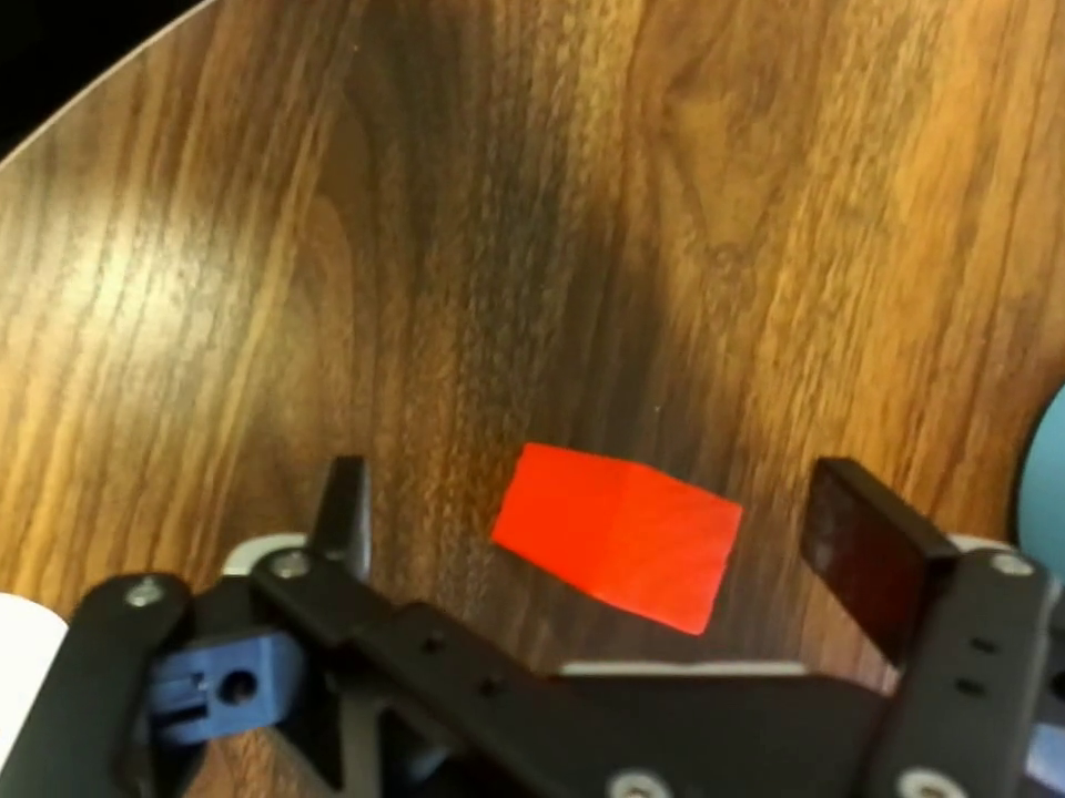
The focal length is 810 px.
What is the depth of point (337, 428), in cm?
21.2
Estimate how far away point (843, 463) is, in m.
0.152
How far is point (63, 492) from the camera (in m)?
0.194
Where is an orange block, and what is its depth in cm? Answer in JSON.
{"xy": [617, 539], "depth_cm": 16.9}
